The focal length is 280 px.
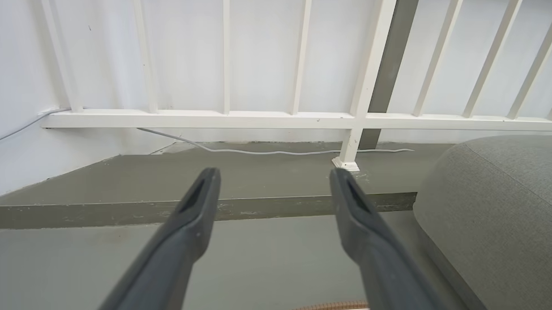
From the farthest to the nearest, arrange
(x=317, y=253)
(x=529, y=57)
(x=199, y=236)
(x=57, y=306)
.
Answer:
(x=529, y=57)
(x=317, y=253)
(x=57, y=306)
(x=199, y=236)

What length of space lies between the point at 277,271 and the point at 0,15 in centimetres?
80.4

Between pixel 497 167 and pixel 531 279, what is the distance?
0.20 meters

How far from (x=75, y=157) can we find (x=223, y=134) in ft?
1.55

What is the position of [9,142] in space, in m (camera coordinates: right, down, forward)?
(-0.635, -0.031, 0.613)

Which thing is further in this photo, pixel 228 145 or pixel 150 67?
pixel 228 145

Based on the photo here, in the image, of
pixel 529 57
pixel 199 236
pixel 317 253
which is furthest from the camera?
pixel 529 57

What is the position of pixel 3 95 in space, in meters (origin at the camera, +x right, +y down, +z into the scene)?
(-0.606, -0.133, 0.572)

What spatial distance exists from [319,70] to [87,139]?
0.78m

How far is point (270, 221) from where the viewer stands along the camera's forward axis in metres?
0.77

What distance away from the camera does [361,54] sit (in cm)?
100.3

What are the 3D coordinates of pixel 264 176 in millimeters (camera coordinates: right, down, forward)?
(-34, 66, 837)

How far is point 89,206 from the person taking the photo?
65.9cm

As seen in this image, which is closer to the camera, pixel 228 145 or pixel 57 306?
pixel 57 306

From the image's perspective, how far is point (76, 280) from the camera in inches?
21.95

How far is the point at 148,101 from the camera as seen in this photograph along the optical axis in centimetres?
70.5

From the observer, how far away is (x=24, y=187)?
2.221 ft

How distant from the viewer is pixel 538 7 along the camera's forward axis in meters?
0.89

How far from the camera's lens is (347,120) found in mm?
826

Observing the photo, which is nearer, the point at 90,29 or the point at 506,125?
the point at 90,29

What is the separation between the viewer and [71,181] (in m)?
0.72

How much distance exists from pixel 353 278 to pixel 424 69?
31.23 inches

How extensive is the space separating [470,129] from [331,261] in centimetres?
66.3
